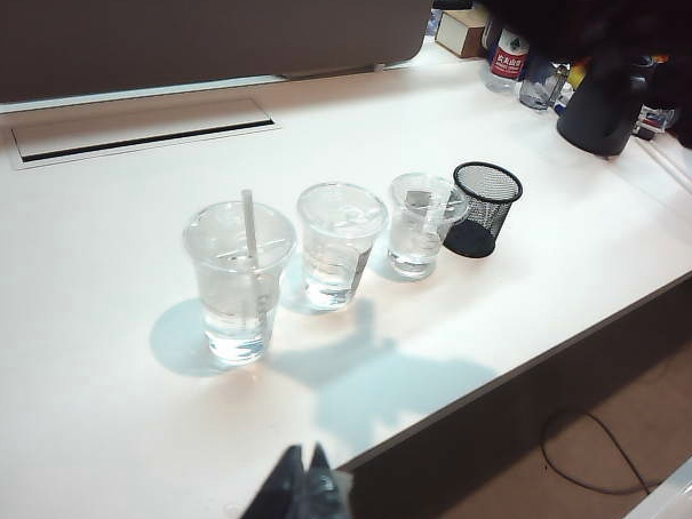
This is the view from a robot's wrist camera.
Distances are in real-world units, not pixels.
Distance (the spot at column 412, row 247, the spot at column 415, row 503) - 790 mm.
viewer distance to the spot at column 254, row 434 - 474 mm.
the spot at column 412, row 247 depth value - 620 mm.
